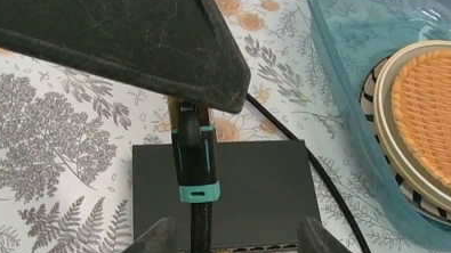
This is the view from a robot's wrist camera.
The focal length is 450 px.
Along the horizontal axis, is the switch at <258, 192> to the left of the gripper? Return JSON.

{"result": false}

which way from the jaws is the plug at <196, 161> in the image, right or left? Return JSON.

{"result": "left"}

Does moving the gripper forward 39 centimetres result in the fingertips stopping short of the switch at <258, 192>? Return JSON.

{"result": false}

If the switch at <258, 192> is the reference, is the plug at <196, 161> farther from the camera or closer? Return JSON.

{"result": "closer"}

